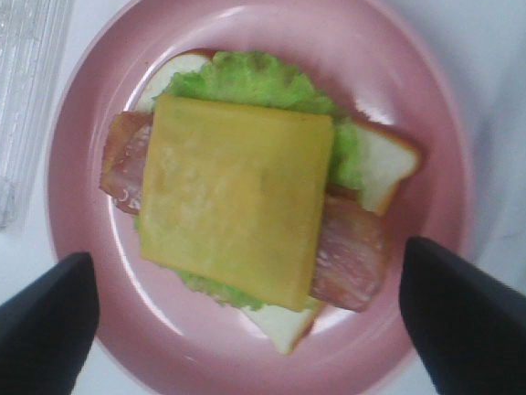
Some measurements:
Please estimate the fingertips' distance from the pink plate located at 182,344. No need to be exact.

14 cm

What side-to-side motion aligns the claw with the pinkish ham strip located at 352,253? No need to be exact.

right by 4 cm

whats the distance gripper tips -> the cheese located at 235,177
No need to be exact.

8 cm

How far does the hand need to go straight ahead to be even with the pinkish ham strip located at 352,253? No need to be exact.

5 cm

